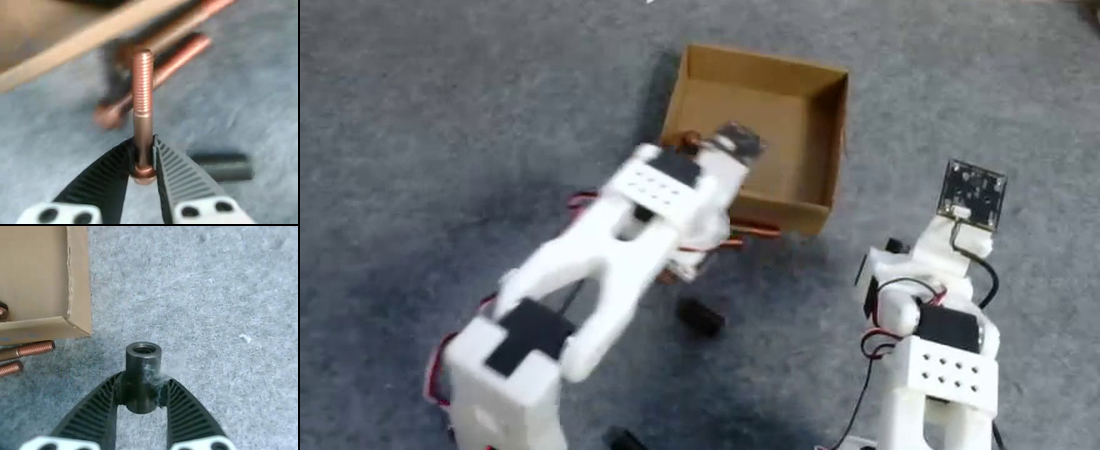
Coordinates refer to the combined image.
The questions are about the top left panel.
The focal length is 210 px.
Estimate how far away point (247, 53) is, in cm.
11.8
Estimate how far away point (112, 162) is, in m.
0.107
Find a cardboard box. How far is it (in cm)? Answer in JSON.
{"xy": [70, 47], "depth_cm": 6.8}
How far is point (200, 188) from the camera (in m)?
0.086
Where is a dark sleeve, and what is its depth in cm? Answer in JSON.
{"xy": [223, 166], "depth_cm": 14.1}
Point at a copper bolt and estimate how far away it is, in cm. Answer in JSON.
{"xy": [143, 93], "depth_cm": 10.4}
